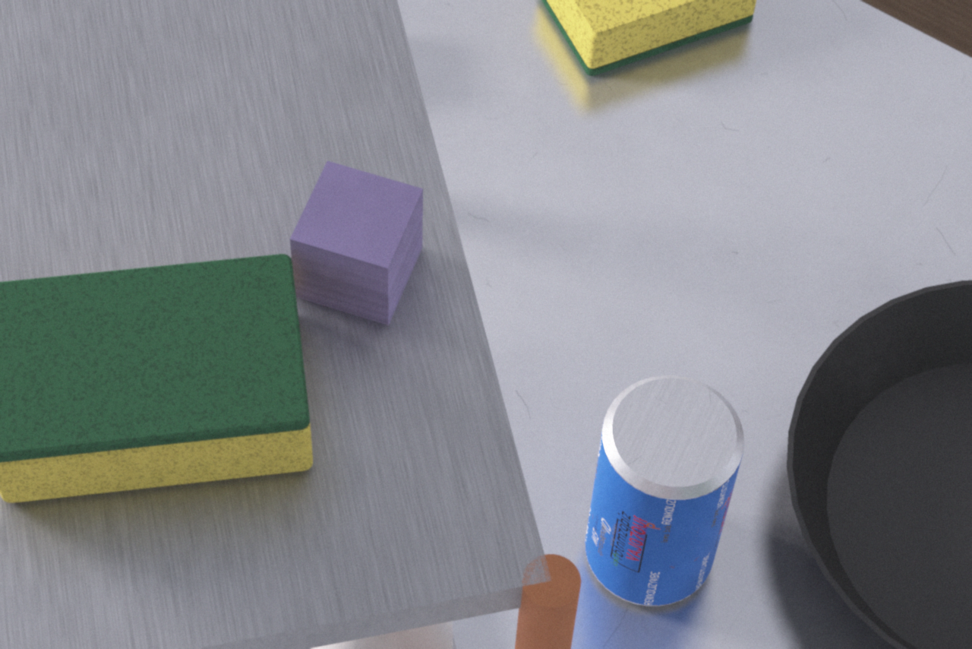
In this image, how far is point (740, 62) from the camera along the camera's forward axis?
1.260m

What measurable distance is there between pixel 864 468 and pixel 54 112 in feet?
1.634

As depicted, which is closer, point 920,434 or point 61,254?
point 61,254

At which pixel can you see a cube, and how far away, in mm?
(357, 242), 732 mm

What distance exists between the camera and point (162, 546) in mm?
707

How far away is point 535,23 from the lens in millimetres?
1272

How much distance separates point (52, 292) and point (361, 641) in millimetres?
215

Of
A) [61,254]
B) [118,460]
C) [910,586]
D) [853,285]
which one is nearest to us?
[118,460]

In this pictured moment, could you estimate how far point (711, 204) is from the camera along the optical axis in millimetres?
1203

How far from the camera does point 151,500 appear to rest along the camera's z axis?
2.349 feet

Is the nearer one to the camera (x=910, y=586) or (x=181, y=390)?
(x=181, y=390)

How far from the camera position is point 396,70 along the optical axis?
2.691 feet

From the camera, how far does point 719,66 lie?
1.258m

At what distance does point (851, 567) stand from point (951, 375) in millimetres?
132

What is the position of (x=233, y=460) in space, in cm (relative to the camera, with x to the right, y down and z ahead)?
(-8.4, 4.6, 70.9)

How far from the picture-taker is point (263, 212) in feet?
2.565

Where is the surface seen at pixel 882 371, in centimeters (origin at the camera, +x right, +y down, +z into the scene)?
(21.1, 2.5, 112.9)

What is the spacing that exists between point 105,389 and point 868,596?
502 millimetres
